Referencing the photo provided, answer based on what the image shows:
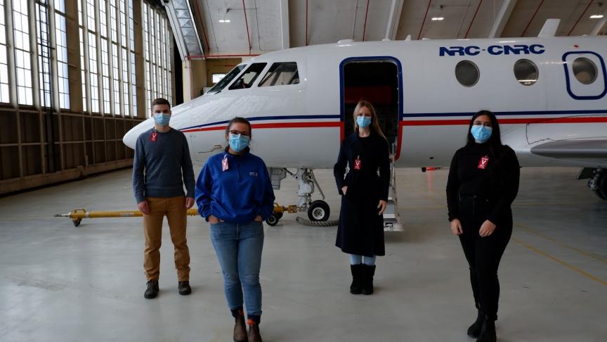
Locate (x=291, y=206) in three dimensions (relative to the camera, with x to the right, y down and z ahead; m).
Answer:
(-0.23, 0.70, 8.99)

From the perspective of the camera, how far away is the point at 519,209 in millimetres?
10828

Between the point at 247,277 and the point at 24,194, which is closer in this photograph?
the point at 247,277

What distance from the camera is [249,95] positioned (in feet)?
27.4

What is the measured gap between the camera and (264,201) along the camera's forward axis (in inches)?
152

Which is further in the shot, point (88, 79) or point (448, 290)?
point (88, 79)

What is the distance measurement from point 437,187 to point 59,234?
11.3 m

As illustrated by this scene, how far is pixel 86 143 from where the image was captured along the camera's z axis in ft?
65.7

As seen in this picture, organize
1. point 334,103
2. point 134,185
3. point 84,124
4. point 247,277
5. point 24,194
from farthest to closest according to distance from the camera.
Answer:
point 84,124 > point 24,194 > point 334,103 > point 134,185 > point 247,277

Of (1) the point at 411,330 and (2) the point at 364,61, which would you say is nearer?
(1) the point at 411,330

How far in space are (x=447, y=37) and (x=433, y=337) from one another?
21.9 metres

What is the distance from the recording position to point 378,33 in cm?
2289

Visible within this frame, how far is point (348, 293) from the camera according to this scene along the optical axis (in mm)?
5188

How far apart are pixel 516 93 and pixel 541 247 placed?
2.88 m

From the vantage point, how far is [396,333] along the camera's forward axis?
13.7 feet

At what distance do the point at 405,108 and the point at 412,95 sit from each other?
26 cm

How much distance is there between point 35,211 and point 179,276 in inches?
304

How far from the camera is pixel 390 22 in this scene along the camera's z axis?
21656mm

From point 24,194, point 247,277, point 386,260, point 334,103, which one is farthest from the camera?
point 24,194

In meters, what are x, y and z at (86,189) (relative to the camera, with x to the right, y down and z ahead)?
(-7.40, 0.64, 15.62)

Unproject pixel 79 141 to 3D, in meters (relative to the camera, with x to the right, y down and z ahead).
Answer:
(-9.50, -1.27, 19.44)

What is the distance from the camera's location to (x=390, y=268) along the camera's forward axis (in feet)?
20.1

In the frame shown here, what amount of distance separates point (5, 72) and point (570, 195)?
1737 cm
